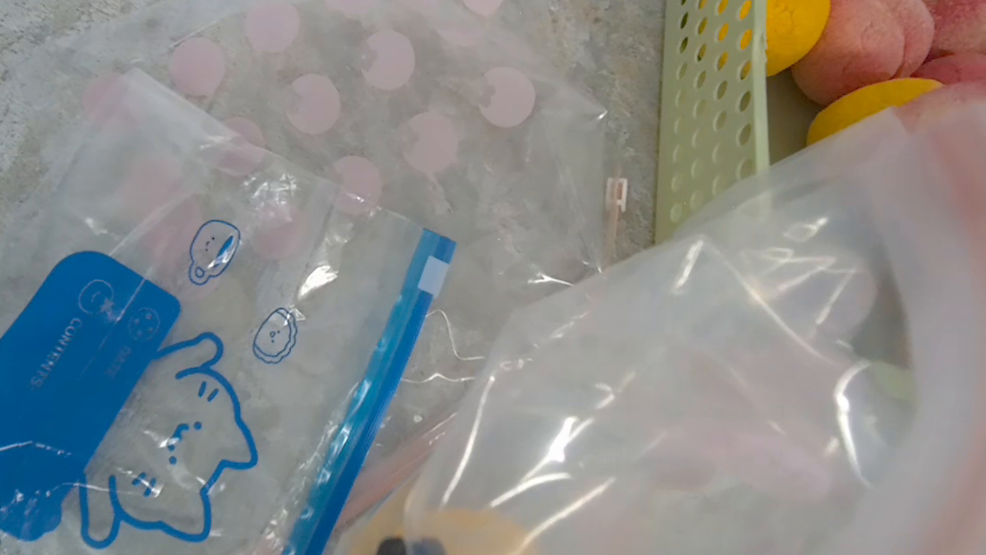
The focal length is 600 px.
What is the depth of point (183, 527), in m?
0.220
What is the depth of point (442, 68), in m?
0.299
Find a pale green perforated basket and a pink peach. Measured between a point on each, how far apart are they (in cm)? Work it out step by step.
Pale green perforated basket: at (733, 120), depth ≈ 25.6 cm
Pink peach: at (876, 38), depth ≈ 31.0 cm
Offset across the image ≈ 11.3 cm
Depth offset = 31.0 - 25.6 = 5.4 cm
Straight-line distance = √(offset across the image² + depth offset²) = √(11.3² + 5.4²) = 12.5 cm
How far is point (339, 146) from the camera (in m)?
0.273
